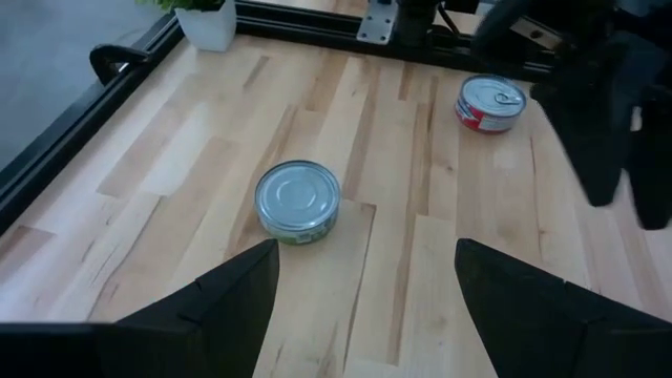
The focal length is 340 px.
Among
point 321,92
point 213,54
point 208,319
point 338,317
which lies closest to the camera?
point 208,319

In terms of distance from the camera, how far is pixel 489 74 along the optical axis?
1.691 ft

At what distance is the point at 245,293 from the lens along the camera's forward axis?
0.250ft

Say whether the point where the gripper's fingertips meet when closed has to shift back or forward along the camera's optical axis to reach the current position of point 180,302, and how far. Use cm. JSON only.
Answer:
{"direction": "back", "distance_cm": 4.5}

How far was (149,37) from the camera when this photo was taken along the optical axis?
1.691ft

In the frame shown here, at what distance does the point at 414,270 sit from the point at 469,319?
0.065 meters

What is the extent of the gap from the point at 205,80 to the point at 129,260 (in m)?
0.280

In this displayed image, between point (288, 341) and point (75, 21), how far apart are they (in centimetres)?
266.6

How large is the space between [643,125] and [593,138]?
2.46 inches

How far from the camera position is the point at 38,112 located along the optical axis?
5.271 ft

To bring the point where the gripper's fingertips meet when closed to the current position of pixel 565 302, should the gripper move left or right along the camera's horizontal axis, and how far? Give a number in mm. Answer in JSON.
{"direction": "right", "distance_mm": 34}

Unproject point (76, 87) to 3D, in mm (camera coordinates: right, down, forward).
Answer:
(-1346, -536, 1721)

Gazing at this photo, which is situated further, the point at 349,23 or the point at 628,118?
the point at 349,23

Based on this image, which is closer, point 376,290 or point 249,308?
point 249,308

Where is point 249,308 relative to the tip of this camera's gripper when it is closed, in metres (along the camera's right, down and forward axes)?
(-0.031, 0.008, -0.030)

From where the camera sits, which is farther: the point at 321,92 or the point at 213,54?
the point at 213,54

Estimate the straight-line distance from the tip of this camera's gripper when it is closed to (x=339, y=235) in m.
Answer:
0.245

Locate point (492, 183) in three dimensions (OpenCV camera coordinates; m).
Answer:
(0.182, -0.011, 0.400)

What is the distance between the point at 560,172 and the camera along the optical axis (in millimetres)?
414

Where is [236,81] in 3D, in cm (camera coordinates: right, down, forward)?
(-14.8, -16.1, 49.1)

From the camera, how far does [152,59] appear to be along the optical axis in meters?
0.494

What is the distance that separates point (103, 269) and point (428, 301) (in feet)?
1.018

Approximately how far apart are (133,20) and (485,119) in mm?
2437

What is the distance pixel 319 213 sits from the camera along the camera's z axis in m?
0.331

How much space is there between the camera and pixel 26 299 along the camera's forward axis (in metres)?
0.303

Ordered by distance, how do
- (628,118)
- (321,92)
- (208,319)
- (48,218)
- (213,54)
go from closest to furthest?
(208,319) → (628,118) → (48,218) → (321,92) → (213,54)

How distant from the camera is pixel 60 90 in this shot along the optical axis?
5.600 ft
